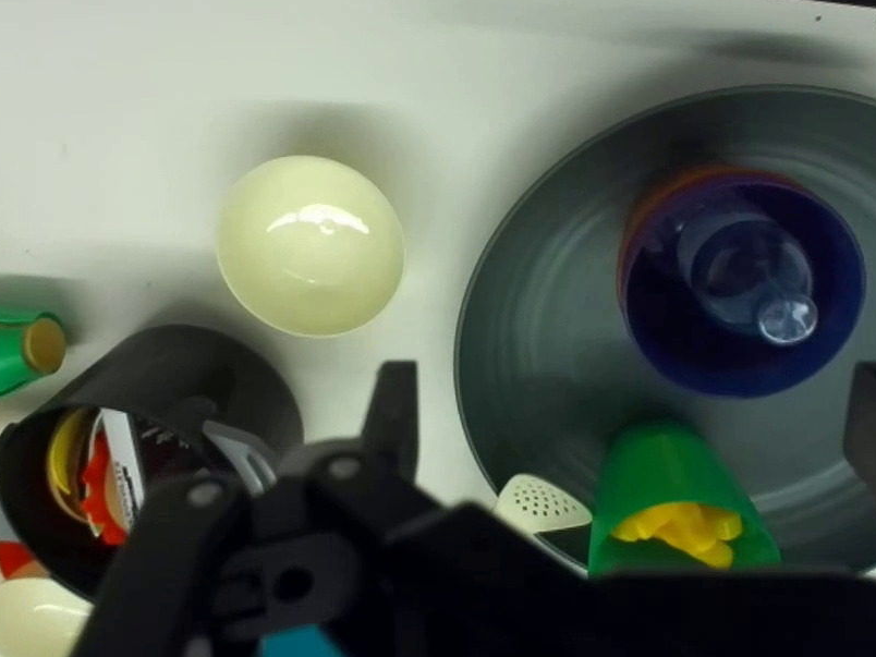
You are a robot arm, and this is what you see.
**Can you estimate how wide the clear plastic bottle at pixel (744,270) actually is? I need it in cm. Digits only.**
3.6

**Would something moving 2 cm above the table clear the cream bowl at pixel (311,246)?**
nope

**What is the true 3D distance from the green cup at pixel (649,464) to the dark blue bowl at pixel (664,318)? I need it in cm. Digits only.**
9.5

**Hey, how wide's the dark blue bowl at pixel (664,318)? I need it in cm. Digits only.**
8.1

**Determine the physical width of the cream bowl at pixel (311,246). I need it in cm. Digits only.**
8.1

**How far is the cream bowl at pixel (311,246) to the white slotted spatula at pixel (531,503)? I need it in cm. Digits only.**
15.5

